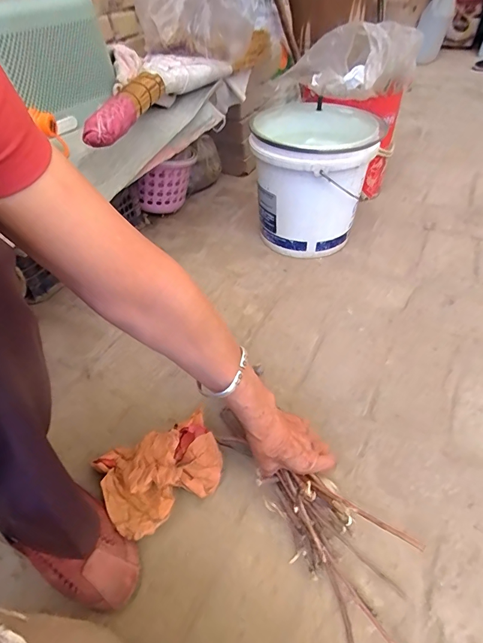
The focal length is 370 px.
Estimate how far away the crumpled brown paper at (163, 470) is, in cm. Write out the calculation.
Opposite edges: (104, 505), (221, 452)
True span: about 17.1 cm
Span in pixels = sqrt((221 - 104)^2 + (505 - 452)^2) = 128 px
Distance = focal length * true span / span in pixels = 370 * 17.1 / 128 = 49.4 cm
